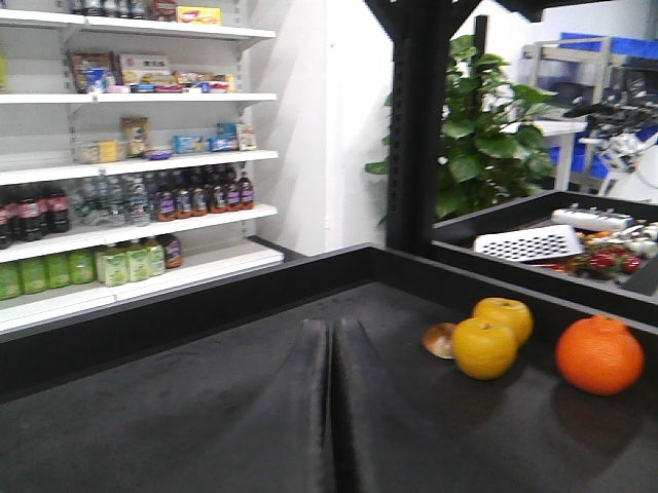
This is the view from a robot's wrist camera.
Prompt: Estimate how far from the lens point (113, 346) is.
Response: 0.7 m

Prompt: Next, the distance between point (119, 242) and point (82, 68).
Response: 0.8 m

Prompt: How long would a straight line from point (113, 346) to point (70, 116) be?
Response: 2.0 m

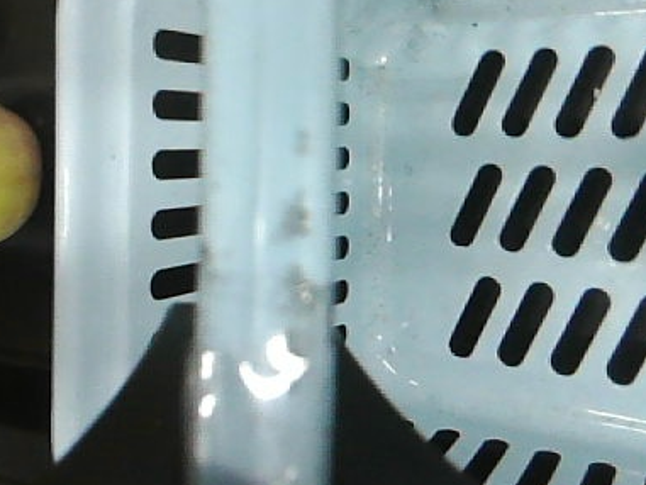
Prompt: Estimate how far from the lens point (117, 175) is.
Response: 0.2 m

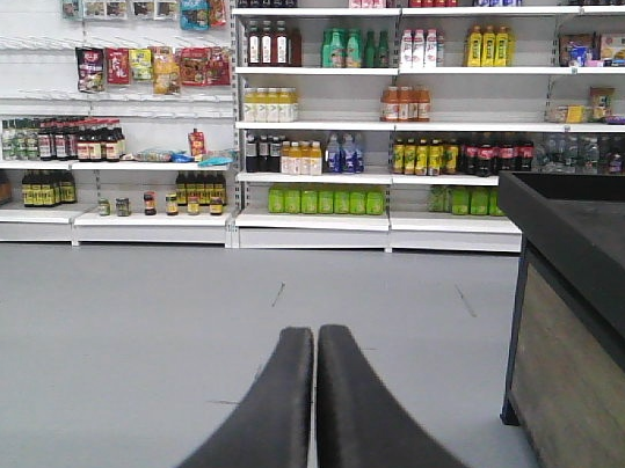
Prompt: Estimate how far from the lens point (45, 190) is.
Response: 3.4 m

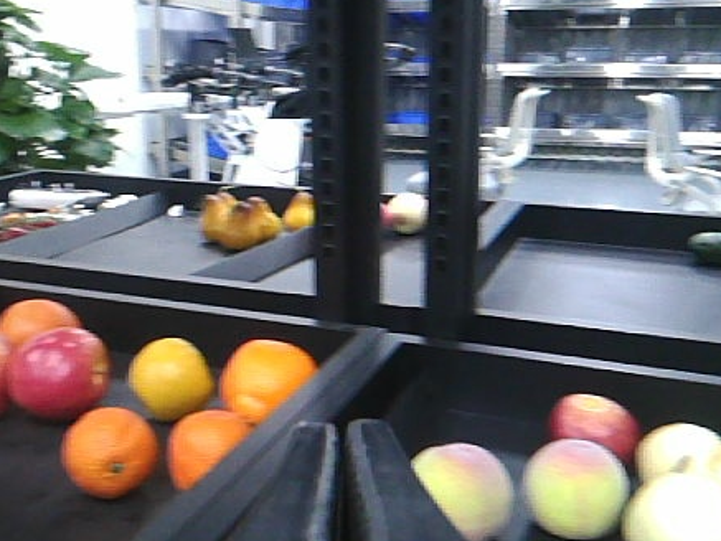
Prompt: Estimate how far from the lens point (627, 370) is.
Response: 0.8 m

